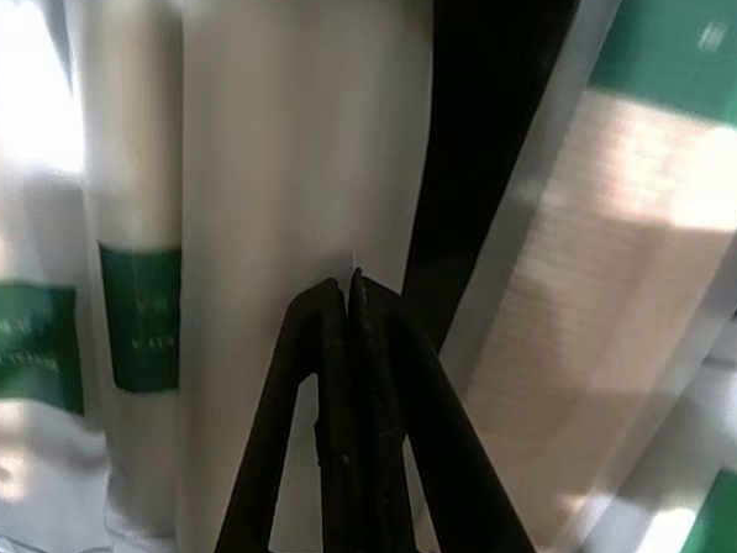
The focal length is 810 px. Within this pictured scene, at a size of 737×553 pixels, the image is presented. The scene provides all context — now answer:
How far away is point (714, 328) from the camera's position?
5.12 inches

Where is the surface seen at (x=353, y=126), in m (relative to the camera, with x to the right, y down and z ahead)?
(-0.003, -0.022, 0.122)

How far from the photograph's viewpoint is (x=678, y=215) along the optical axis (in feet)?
0.398

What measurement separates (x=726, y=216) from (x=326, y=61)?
0.200 feet

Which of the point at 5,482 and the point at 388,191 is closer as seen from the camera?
the point at 388,191

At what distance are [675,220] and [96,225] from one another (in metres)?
0.089

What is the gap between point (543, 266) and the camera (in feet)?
0.423

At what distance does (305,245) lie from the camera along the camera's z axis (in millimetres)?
129

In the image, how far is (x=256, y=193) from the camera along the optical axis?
0.123 m

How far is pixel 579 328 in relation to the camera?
13.3 cm

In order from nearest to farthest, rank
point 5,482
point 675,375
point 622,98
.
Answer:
point 622,98, point 675,375, point 5,482

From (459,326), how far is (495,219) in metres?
0.021

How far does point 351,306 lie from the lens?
5.08 inches

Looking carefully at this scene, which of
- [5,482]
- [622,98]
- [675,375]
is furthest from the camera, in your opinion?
[5,482]

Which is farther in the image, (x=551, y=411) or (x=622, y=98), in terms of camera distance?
(x=551, y=411)

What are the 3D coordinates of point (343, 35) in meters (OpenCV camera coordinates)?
(-0.004, -0.033, 0.114)

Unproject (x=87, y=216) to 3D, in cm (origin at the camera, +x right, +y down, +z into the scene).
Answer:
(-4.7, -1.0, 13.1)

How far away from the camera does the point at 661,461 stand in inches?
5.58

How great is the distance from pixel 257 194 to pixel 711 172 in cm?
6.4

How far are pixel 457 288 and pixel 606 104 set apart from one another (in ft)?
0.118

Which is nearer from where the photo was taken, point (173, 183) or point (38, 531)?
point (173, 183)

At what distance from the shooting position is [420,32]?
116 millimetres

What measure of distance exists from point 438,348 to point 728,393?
0.047 m
